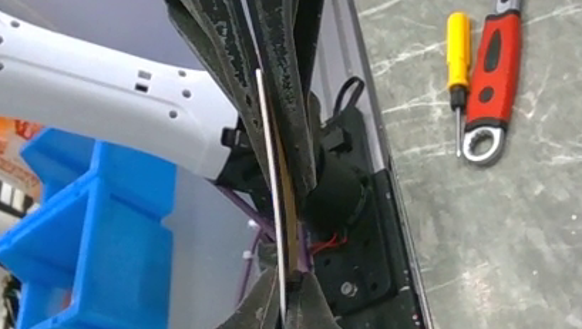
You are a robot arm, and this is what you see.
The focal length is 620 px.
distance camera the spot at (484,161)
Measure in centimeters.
Roughly 46.2 centimeters
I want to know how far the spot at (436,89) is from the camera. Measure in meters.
Roughly 0.539 meters
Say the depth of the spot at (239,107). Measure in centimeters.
Roughly 15.6 centimeters
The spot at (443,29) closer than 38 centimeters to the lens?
No
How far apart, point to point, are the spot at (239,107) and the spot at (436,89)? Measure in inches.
Roughly 16.2 inches
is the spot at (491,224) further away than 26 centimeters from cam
Yes
